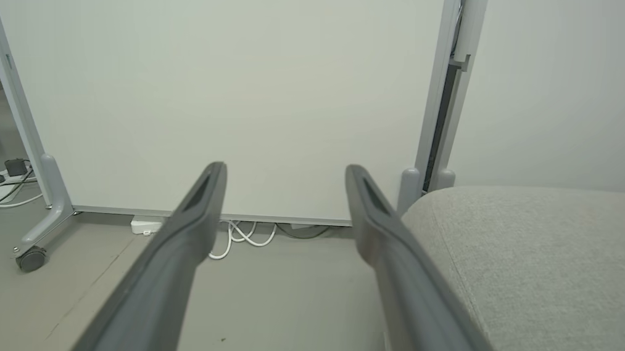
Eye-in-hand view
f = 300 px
Query: Estimate depth: point 128,165.
Result: Looking through the camera, point 128,165 is about 29.7 inches away.
Query: What's the distance to point 253,87 from the camera position?
Result: From the lens, point 253,87 is about 25.4 inches away.
Query: Point 364,323 is how far from the camera?
Result: The distance between the lens and point 364,323 is 25.4 inches.
Query: Tell me if point 127,31 is beyond 50 inches from the camera.
Result: no
